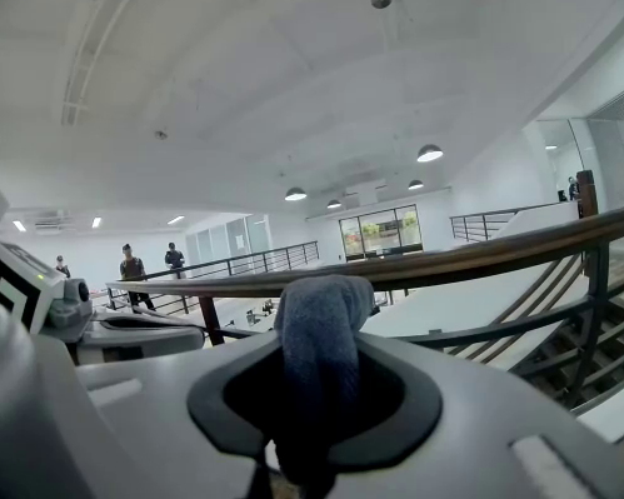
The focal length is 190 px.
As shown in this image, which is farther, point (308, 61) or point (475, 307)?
point (308, 61)

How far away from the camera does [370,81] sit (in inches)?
94.34

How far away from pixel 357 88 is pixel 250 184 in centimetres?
345.0

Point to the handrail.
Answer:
(518,254)

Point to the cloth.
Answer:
(320, 324)

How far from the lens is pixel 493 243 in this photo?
0.325m

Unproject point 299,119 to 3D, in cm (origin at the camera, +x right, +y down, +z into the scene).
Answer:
(-26.6, -252.9, 322.3)

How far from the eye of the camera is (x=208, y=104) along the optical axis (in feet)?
7.700

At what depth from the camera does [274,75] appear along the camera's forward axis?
216.8 centimetres

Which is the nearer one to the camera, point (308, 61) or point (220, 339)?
point (220, 339)

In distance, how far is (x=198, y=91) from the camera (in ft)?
6.755

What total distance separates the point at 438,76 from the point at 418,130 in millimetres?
1597

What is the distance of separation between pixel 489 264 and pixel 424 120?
462.9 centimetres

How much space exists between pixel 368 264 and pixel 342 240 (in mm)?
7948

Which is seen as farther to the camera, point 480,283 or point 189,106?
point 189,106

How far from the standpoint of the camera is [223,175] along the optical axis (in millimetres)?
3970

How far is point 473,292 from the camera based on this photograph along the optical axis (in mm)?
1461

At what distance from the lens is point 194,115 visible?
245.1cm

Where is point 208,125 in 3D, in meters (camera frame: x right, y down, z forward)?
(-1.891, -2.186, 2.780)
